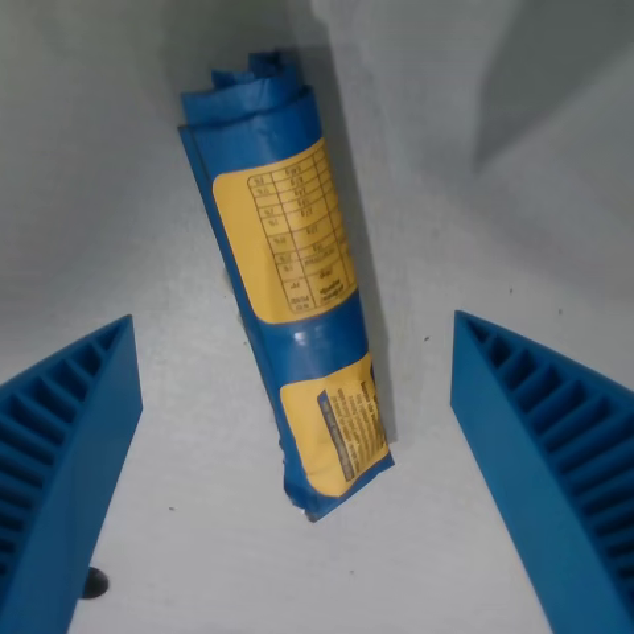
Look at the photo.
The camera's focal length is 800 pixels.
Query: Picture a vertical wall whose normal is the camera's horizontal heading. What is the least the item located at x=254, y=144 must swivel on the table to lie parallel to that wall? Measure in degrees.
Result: Approx. 77°
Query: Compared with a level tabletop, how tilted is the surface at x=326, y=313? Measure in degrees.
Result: Approx. 17°
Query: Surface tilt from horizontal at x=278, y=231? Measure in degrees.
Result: Approx. 14°
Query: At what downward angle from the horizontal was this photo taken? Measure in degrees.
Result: Approx. 64°
